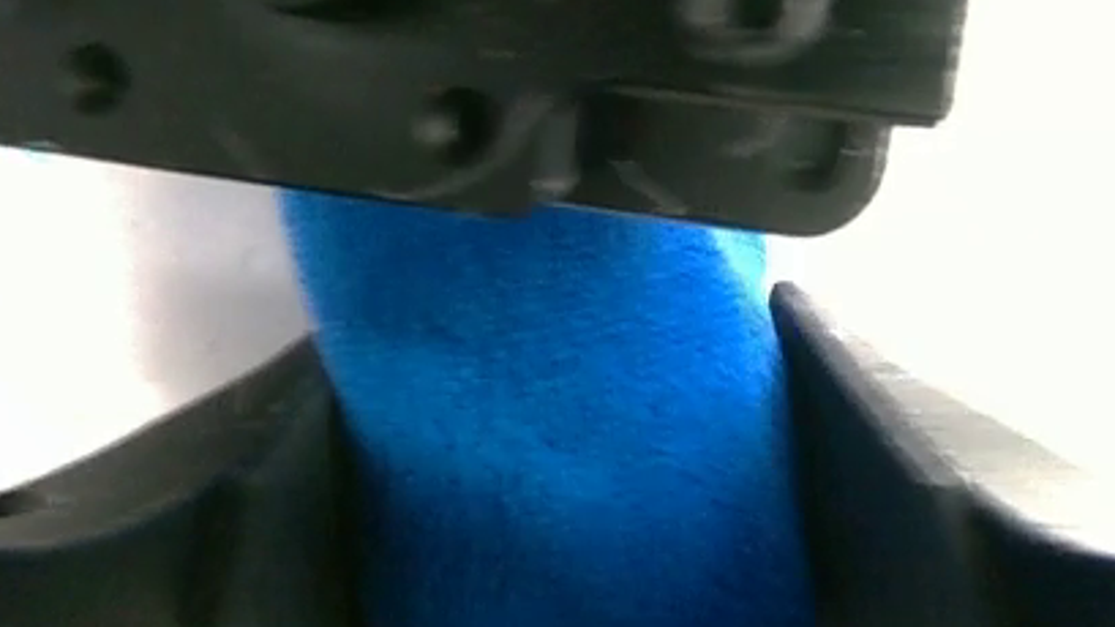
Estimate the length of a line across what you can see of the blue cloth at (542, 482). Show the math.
True span ≈ 4.3 cm
Edges: (362, 508), (786, 447)
Span in pixels = √((786 − 362)² + (508 − 447)²) = 428 px
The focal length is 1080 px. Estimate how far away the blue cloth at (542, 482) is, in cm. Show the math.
Distance from the camera = focal length × true span / span in pixels = 1080 × 4.3 / 428 = 10.9 cm
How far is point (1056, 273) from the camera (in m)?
0.197
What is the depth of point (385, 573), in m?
0.106
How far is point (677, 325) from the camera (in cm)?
10.5
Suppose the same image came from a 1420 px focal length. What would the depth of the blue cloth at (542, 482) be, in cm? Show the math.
Distance from the camera = focal length × true span / span in pixels = 1420 × 4.3 / 428 = 14.3 cm
